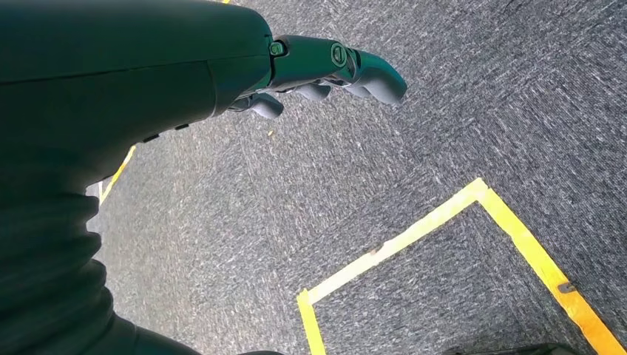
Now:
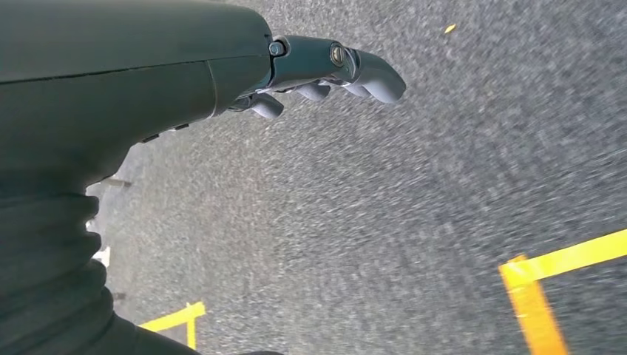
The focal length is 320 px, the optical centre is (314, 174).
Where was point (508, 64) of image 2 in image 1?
[430, 38]
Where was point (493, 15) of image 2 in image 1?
out of view
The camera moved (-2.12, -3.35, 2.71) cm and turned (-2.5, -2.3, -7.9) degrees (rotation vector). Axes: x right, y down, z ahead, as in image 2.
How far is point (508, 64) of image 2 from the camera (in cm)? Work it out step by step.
Same point in image 1: (430, 38)
Lens distortion: small
With the camera's turn undone = (430, 38) rotated by (2.5, 2.3, 7.9) degrees = (466, 38)
Shift in x = 466 - 508 = -42 px
Pixels from centre = 466 - 314 = 152 px
Depth = (focal length × move right - pixels from centre × move ahead) / shift = (320 × (-2.12) - 152 × 2.71) / (-42) = (-678.4 - 411.92) / (-42) = -1090.32 / (-42) = 26.0 cm
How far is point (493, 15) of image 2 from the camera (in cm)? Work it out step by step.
Same point in image 1: out of view, so can't triangulate
Depth ≈ 27.0 cm
